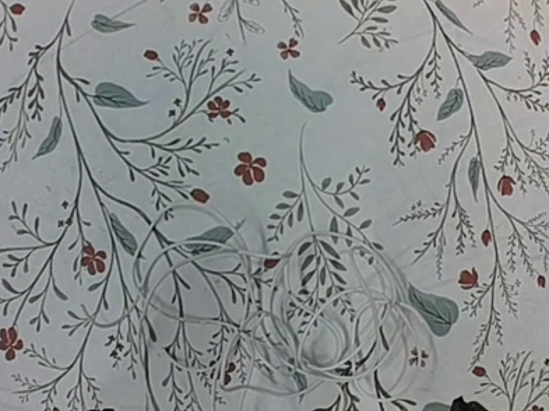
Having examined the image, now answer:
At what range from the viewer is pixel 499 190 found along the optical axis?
0.24 m

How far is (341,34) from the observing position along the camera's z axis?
0.815ft

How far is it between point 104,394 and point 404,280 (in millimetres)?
171

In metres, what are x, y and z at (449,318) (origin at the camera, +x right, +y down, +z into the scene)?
(0.092, 0.060, 0.236)

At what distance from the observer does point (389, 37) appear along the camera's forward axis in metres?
0.25

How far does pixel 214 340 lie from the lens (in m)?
0.23

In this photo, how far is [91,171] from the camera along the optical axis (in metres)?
0.24

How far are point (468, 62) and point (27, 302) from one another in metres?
0.28

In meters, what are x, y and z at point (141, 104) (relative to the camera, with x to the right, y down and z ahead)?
(-0.071, -0.054, 0.245)

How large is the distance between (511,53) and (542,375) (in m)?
0.19

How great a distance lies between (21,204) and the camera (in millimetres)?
240

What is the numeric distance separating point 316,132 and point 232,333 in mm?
112

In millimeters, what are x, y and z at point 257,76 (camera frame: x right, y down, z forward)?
(-9, -68, 246)

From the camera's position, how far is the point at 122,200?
0.24m

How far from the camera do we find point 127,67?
24.7 cm

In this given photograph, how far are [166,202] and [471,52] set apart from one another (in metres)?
0.19

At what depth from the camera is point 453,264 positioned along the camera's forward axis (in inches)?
9.39

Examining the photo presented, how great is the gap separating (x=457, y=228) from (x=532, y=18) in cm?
14.3
